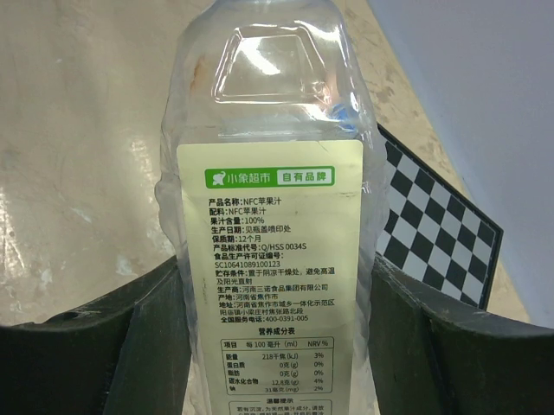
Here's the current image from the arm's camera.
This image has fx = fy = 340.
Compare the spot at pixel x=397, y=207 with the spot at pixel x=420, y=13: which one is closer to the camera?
Should be the spot at pixel x=397, y=207.

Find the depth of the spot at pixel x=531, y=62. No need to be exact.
Its depth is about 50 centimetres.

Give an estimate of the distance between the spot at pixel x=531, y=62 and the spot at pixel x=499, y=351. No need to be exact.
Just about 62 centimetres.

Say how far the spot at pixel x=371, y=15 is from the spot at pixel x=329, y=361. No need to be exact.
Best guess: 72 centimetres.

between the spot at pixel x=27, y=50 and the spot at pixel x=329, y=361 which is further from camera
Farther: the spot at pixel x=27, y=50

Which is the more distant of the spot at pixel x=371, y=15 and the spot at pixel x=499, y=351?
The farther one is the spot at pixel x=371, y=15.

